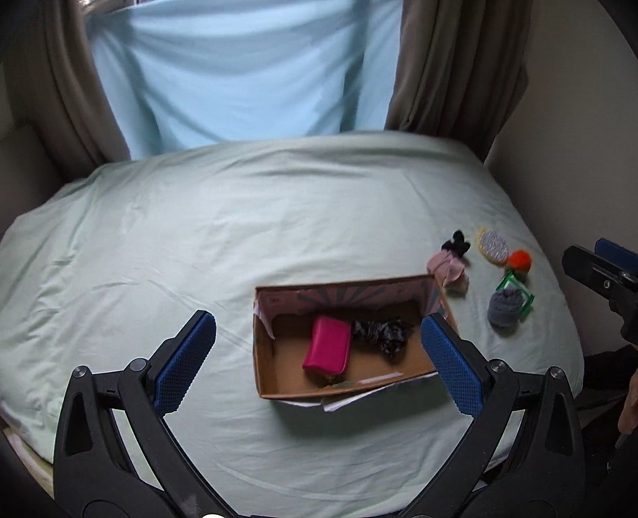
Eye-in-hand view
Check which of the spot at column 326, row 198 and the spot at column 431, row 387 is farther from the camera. the spot at column 326, row 198
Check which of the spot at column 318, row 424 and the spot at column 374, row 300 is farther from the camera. the spot at column 374, row 300
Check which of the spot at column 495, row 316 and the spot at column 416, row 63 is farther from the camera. the spot at column 416, row 63
